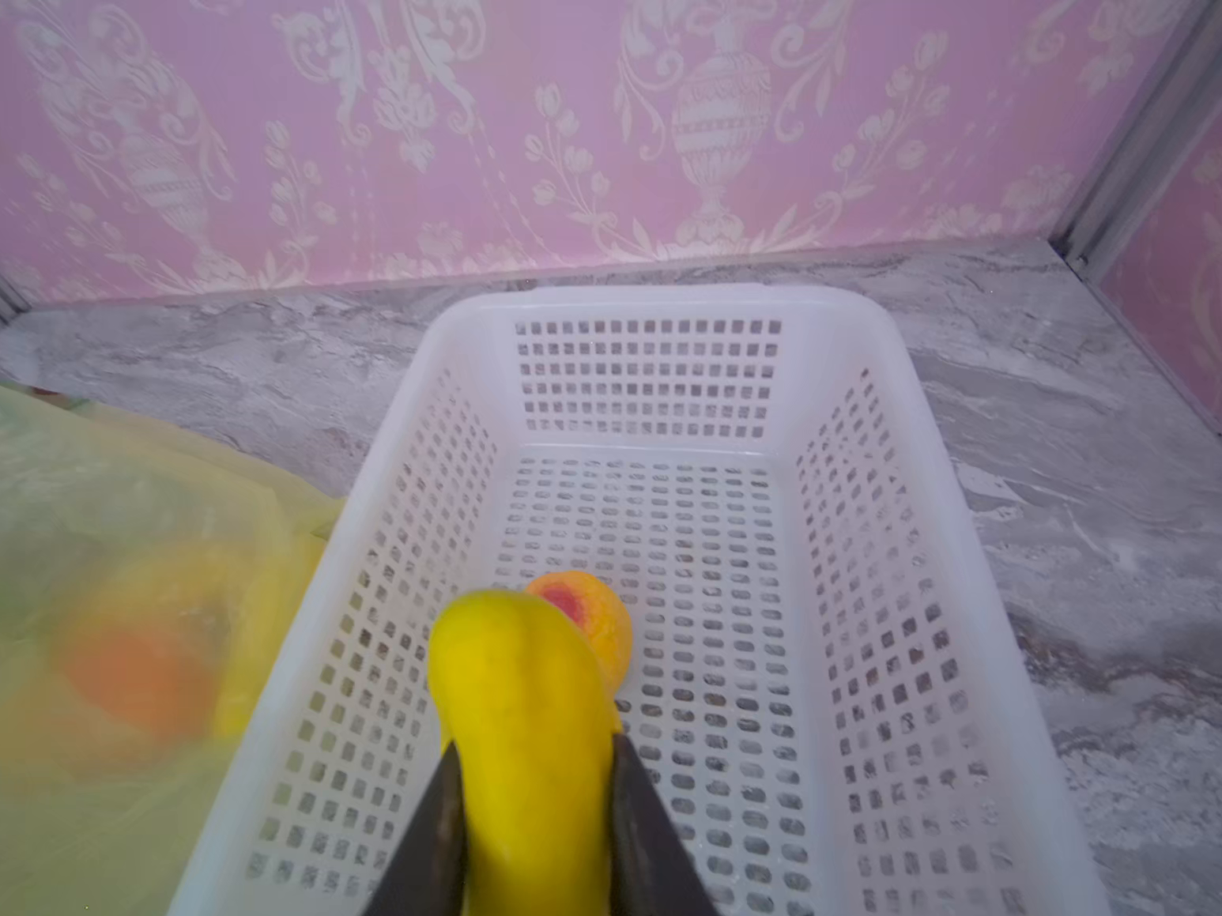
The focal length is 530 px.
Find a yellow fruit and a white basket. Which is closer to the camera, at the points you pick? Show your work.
Yellow fruit: at (512, 669), depth ≈ 8.4 cm
White basket: at (692, 442), depth ≈ 37.7 cm
Depths: 8.4 < 37.7
Answer: yellow fruit
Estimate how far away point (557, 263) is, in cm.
56.9
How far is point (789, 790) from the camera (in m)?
0.25
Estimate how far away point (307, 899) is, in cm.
20.6
